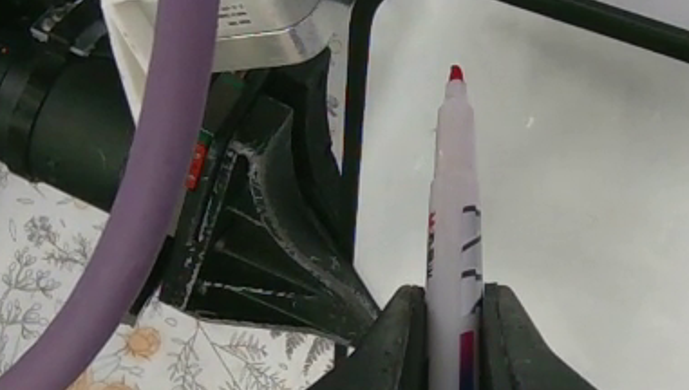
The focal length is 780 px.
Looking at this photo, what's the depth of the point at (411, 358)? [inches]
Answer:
~4.2 in
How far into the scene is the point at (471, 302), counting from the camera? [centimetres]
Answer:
~12.6 cm
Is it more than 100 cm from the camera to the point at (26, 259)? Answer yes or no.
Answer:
No
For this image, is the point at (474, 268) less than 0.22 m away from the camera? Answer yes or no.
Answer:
Yes
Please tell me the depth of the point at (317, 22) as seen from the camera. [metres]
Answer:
~0.193 m
